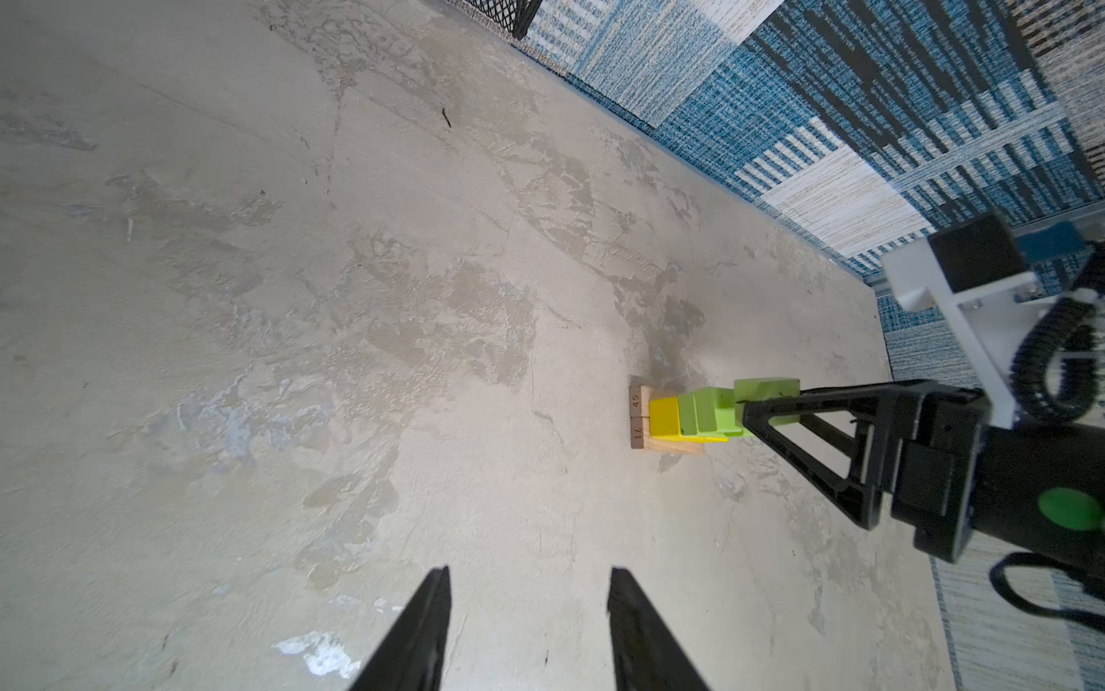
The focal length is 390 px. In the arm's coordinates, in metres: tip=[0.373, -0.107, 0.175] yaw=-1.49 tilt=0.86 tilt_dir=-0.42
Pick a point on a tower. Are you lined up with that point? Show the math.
Tower: at (675, 416)
Going straight down, the gripper lands at: (393, 492)
Gap right in the picture ≈ 0.202 m
Gap up in the picture ≈ 0.046 m
Picture right, in the arm's axes = (cos(yaw), sin(yaw)) = (cos(-1.49), sin(-1.49)) = (0.081, -0.997)
Picture up, in the arm's axes = (-sin(yaw), cos(yaw)) = (0.997, 0.081)
Move = gap right × picture right + gap up × picture up = 0.202 × (0.081, -0.997) + 0.046 × (0.997, 0.081) = (0.062, -0.198) m
New position = tip + move = (0.373, -0.107) + (0.062, -0.198) = (0.435, -0.305) m
Length of the move = √(0.062² + (-0.198)²) = 0.207 m
Lined up (within 0.02 m)? 0.207 ≥ 0.02, so no
